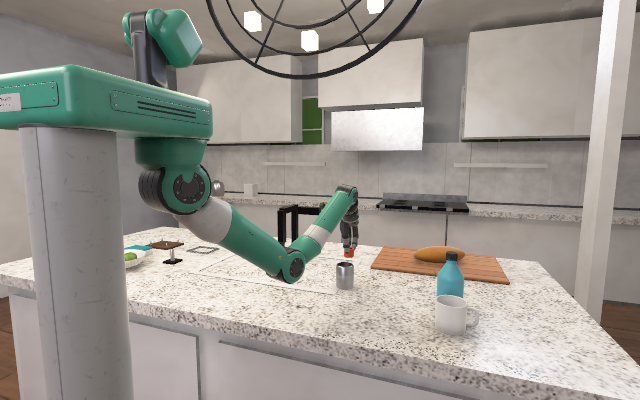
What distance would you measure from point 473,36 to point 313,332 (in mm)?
3826

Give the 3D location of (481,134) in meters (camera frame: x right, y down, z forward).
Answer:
(1.835, -0.744, 3.688)

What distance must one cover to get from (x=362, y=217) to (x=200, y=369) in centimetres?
310.2

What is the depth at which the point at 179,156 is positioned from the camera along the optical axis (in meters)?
0.644

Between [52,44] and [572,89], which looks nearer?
[572,89]

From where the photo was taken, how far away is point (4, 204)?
341.2 centimetres

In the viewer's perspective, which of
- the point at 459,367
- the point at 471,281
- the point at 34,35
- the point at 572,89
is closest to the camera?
the point at 459,367

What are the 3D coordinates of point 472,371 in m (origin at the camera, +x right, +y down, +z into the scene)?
(0.400, 0.450, 0.851)

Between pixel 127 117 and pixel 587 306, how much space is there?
3.082 m

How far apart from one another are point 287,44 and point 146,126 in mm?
4245

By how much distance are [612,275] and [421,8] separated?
3.352 metres

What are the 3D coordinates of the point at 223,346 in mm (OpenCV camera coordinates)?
(-356, 540, 1197)

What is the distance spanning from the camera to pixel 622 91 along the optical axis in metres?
2.181

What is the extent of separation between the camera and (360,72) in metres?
4.074

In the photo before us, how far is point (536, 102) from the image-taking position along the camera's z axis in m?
3.475

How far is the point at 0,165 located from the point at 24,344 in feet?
8.993

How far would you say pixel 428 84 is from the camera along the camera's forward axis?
440.0 cm

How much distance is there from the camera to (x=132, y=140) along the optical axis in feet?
16.184

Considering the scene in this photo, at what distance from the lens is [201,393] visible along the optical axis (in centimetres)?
128.3

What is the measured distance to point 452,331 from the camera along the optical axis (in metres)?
1.007

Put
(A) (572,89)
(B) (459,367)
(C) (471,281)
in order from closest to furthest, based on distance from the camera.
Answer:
(B) (459,367)
(C) (471,281)
(A) (572,89)

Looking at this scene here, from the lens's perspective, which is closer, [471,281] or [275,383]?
[275,383]

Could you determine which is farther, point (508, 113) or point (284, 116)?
point (284, 116)
